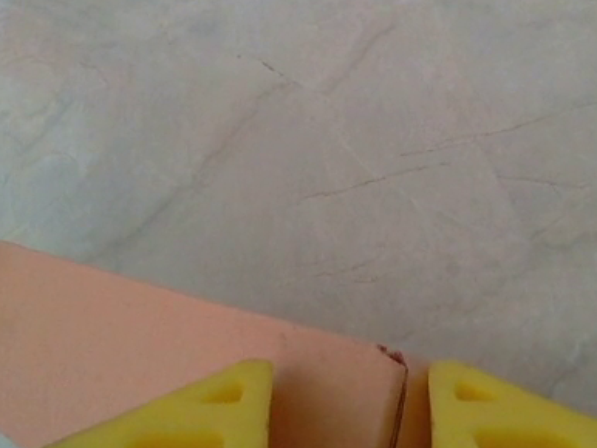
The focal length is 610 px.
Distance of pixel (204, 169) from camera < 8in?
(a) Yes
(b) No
b
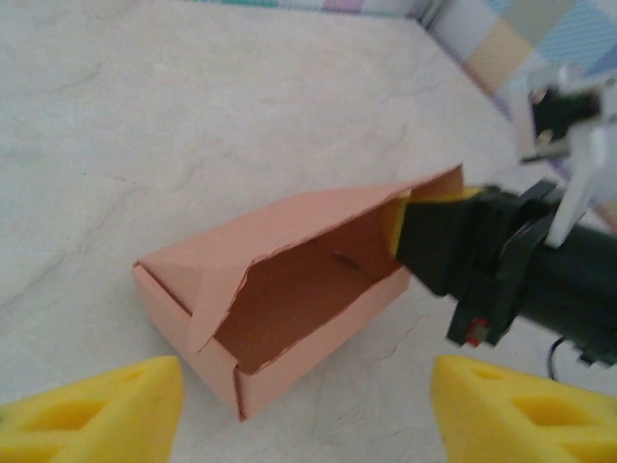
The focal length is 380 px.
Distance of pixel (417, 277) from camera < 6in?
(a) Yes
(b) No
b
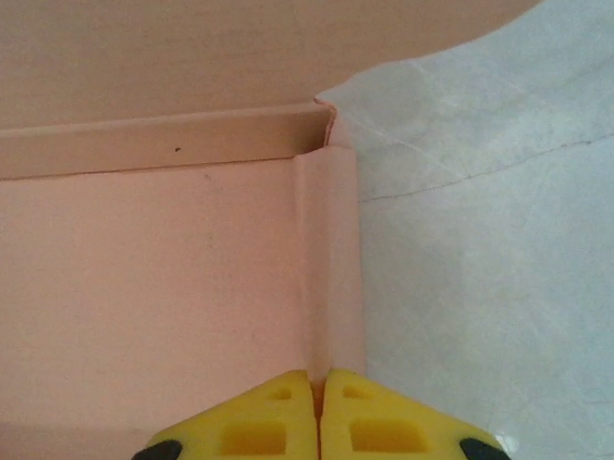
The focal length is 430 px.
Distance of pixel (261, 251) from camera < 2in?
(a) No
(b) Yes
a
